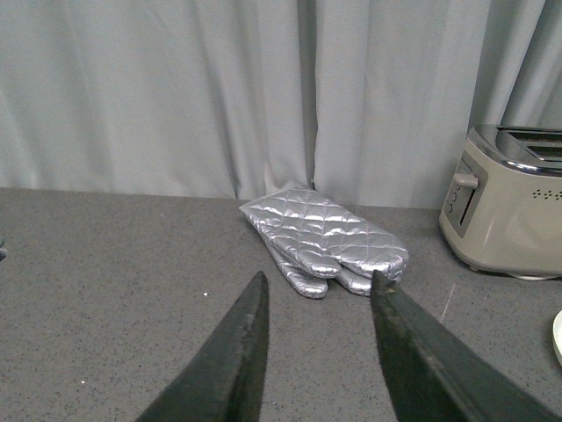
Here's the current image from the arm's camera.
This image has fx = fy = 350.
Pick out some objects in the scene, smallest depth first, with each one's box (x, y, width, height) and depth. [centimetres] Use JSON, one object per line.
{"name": "beige toaster", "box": [439, 125, 123, 155], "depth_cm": 47.2}
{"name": "silver oven mitt", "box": [262, 235, 109, 64], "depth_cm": 48.0}
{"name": "silver oven mitt", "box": [241, 186, 167, 109], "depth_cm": 56.0}
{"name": "white curtain", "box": [0, 0, 562, 207], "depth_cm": 59.3}

